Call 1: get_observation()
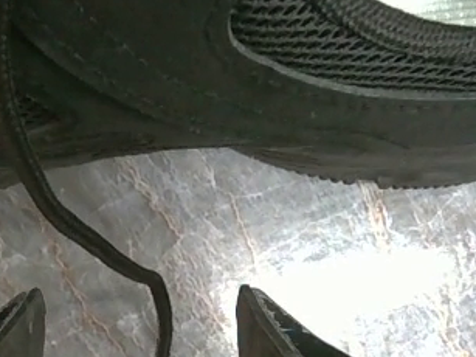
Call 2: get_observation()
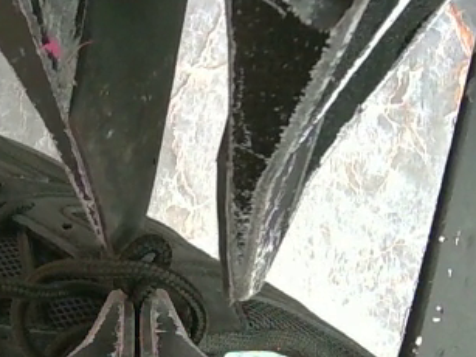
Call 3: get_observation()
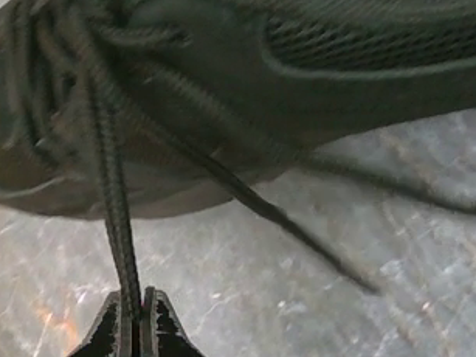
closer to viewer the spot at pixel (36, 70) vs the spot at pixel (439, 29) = spot at pixel (439, 29)
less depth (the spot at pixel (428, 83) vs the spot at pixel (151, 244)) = spot at pixel (428, 83)
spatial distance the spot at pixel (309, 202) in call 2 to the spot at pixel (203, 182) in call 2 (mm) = 53
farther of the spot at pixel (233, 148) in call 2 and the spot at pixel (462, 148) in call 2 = spot at pixel (462, 148) in call 2
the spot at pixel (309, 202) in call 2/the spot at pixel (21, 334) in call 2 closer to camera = spot at pixel (21, 334) in call 2
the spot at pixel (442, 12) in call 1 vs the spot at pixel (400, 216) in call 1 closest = spot at pixel (442, 12) in call 1
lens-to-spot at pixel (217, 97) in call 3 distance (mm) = 121
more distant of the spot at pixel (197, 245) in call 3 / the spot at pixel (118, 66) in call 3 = spot at pixel (197, 245) in call 3
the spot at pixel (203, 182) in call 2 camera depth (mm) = 285
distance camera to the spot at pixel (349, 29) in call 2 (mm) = 76
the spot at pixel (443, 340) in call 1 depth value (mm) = 193
